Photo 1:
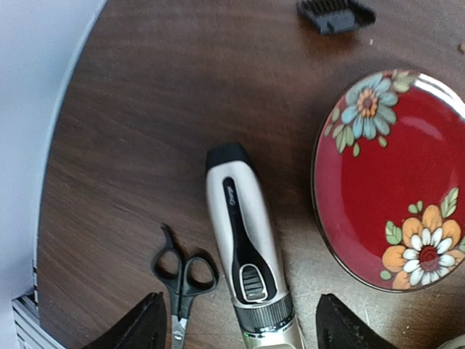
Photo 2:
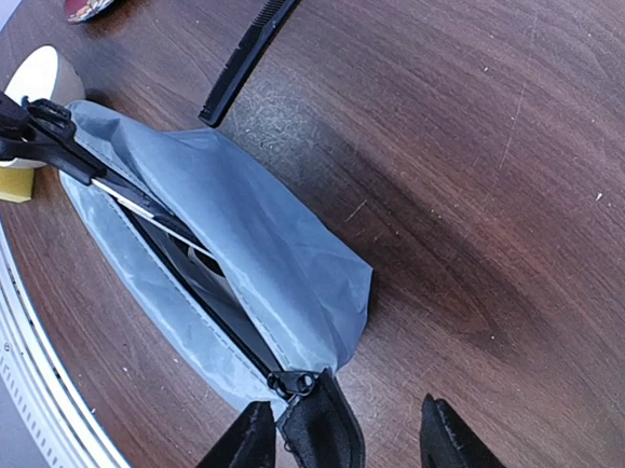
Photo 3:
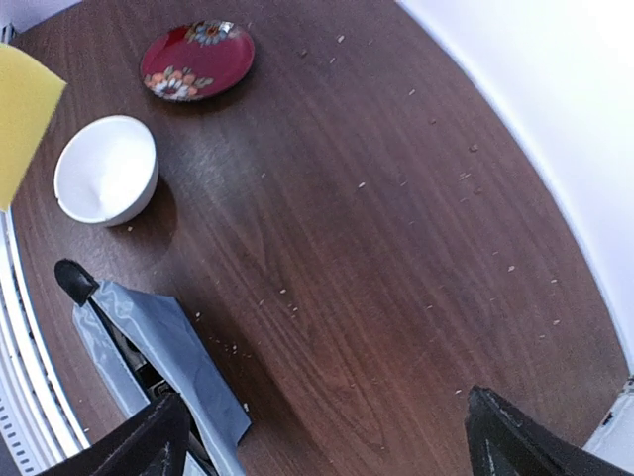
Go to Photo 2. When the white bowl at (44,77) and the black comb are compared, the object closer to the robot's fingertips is the black comb.
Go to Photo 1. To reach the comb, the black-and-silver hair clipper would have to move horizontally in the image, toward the right.
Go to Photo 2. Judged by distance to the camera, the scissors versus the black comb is closer.
